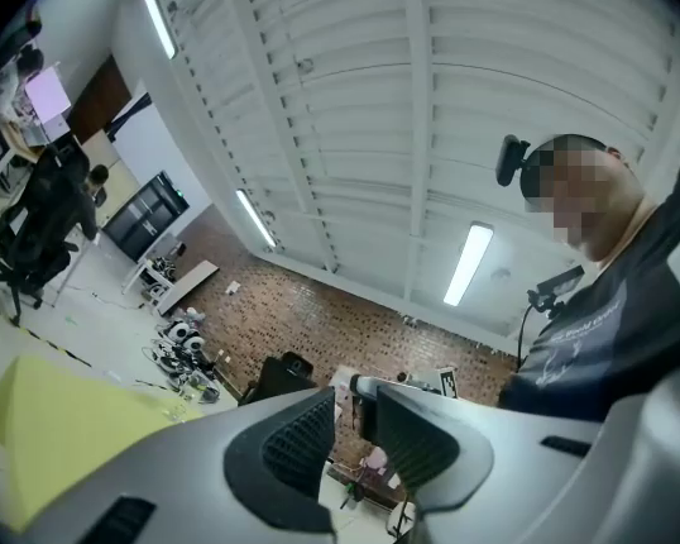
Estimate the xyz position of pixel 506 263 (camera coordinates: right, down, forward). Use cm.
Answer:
(183.2, -13.4, 169.9)

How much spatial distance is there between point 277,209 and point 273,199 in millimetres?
214

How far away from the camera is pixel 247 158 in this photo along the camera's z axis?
8.848ft

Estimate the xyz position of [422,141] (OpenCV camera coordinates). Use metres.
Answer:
(0.602, -1.003, 1.238)

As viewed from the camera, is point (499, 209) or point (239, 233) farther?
point (239, 233)

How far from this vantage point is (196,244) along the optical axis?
5.840 metres

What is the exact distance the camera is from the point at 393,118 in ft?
4.507

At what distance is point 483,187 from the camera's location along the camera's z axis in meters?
1.368

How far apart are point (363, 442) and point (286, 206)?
3.649m

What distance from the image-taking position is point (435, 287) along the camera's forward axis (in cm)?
266.7

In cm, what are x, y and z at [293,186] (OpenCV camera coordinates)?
(-60.0, -111.0, 238.4)

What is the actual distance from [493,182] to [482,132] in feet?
1.426

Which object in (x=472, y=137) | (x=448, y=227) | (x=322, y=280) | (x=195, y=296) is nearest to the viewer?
(x=472, y=137)

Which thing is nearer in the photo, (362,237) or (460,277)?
(460,277)

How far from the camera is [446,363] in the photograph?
7.194 ft

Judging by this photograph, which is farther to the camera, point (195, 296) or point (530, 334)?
point (195, 296)

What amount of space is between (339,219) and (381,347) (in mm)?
1918

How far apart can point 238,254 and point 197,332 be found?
7.282 feet

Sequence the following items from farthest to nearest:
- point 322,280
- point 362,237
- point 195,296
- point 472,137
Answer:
point 195,296, point 322,280, point 362,237, point 472,137

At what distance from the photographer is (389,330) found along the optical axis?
106.23 inches

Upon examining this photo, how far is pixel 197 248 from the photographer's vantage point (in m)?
5.616

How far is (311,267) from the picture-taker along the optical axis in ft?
12.660

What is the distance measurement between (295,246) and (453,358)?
3564mm
